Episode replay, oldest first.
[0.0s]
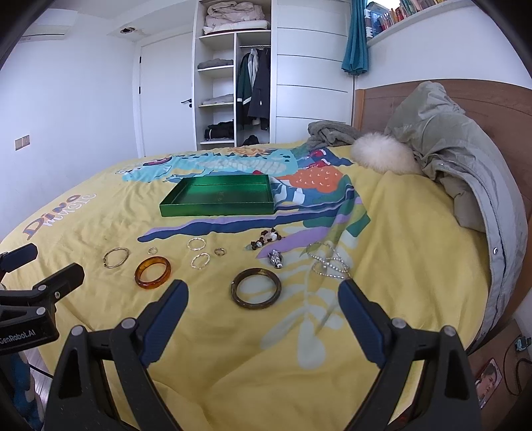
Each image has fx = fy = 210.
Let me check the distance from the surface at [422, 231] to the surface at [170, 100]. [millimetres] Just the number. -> 2714
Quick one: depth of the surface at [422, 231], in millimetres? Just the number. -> 249
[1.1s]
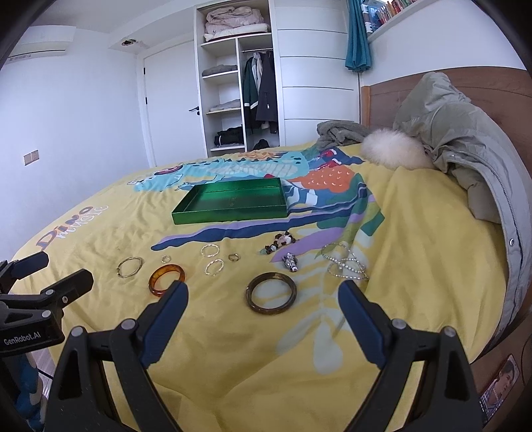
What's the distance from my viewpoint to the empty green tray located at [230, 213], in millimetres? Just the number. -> 495
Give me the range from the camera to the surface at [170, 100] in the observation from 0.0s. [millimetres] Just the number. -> 2001
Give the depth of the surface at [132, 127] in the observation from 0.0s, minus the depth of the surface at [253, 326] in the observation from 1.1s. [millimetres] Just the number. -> 1852
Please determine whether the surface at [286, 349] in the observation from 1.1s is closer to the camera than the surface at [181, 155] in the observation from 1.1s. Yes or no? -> Yes.
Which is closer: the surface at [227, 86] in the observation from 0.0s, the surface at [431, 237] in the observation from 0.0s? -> surface at [431, 237] in the observation from 0.0s
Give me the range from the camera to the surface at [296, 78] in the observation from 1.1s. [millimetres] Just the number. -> 1393
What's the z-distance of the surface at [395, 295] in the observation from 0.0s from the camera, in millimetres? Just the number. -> 215
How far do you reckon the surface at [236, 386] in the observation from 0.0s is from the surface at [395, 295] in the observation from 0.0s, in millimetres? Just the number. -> 226
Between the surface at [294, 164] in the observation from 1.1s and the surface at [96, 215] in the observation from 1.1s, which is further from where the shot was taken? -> surface at [294, 164] in the observation from 1.1s
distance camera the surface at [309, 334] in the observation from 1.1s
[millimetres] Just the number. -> 225
